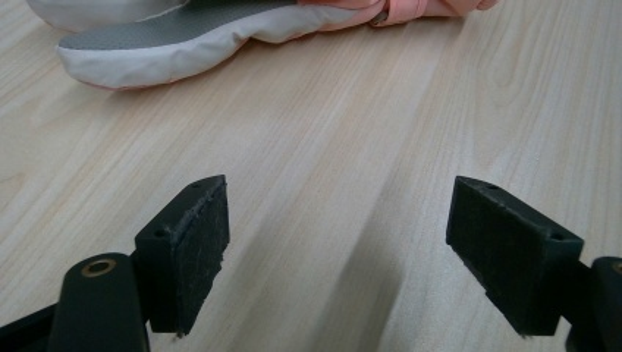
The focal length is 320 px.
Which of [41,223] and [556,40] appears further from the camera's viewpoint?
[556,40]

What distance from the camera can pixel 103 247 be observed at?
0.116 m

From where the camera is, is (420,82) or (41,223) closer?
(41,223)

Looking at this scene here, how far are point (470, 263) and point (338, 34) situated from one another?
0.132 meters

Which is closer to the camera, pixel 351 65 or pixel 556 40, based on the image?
pixel 351 65

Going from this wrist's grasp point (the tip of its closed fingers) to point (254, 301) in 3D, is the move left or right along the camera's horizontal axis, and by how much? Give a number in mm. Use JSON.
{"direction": "left", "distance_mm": 30}

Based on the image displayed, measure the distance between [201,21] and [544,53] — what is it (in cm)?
18.3

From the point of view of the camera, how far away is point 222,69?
0.154 metres

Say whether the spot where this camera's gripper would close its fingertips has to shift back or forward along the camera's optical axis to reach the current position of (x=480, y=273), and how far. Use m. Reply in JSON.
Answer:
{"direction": "back", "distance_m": 0.029}

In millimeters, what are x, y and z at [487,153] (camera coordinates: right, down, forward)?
(82, -11, 147)

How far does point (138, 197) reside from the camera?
125 mm

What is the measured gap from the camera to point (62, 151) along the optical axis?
0.130 meters

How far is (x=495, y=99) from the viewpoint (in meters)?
0.160

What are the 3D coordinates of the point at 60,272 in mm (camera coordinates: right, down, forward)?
(-89, 34, 112)

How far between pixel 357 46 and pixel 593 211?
13.4cm

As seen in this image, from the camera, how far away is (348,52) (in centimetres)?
16.5

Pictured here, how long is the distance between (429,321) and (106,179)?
5.35 inches

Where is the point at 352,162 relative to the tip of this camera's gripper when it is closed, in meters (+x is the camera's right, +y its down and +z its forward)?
(0.009, -0.014, 0.025)

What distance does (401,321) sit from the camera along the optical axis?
0.115 metres

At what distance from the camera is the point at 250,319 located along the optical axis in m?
0.111

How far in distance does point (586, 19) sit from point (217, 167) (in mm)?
233

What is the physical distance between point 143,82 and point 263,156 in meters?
0.056

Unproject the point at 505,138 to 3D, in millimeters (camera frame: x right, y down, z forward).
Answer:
(93, -18, 151)

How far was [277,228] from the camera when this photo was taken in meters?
0.125

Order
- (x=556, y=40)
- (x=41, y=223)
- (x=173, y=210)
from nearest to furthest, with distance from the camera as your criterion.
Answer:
(x=173, y=210) < (x=41, y=223) < (x=556, y=40)

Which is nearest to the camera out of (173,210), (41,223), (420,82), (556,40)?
(173,210)

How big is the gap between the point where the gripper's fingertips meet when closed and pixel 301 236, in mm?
23
